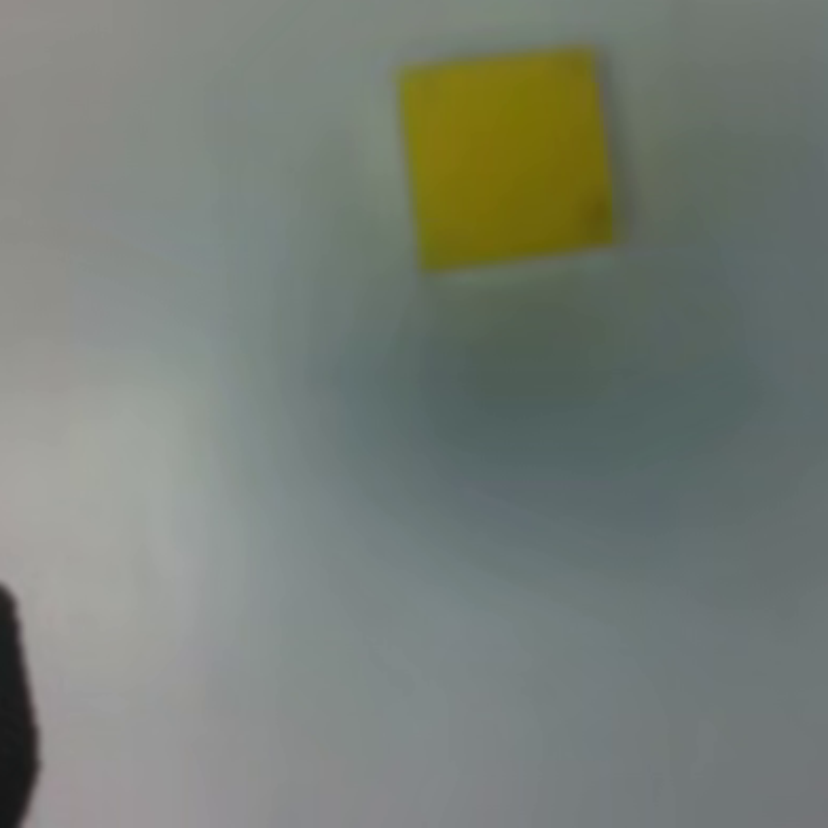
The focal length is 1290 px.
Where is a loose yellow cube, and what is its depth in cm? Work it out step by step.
Pixel: (505, 157)
Edges: (495, 55), (520, 259)
Apparent span = √((520 − 495)² + (259 − 55)²) = 206 px
True span ≈ 4.3 cm
Depth = focal length × true span ÷ apparent span = 1290 × 4.3 ÷ 206 = 26.9 cm
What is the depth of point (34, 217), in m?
0.292
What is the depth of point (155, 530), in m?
0.291
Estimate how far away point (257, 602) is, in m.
0.292
